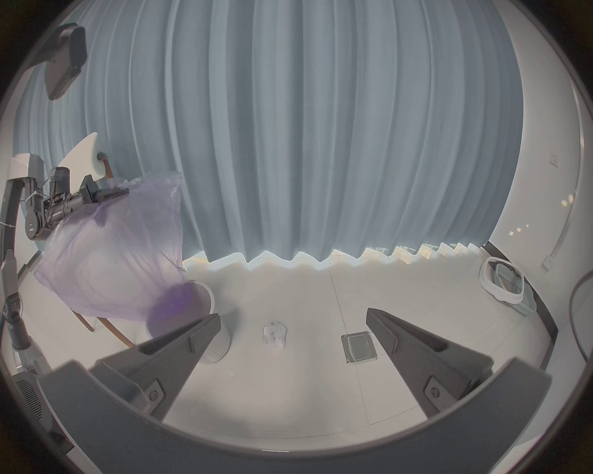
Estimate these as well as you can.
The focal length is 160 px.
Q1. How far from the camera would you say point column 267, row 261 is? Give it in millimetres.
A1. 896 mm

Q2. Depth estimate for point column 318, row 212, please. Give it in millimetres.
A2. 723 mm

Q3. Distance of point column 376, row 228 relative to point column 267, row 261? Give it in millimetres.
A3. 620 mm

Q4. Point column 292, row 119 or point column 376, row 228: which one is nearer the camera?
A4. Point column 292, row 119

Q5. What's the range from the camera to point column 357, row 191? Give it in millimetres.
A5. 685 mm

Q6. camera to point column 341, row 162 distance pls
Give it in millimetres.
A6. 586 mm

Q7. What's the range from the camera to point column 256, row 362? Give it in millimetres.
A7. 463 mm

